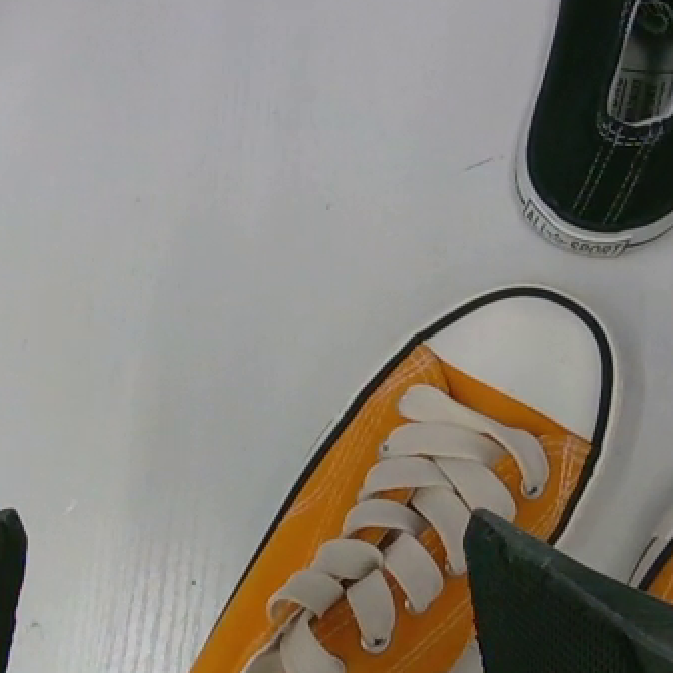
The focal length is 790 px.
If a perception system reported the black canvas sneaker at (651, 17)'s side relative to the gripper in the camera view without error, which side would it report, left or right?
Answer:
right
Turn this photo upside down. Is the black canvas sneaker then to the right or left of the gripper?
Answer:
left
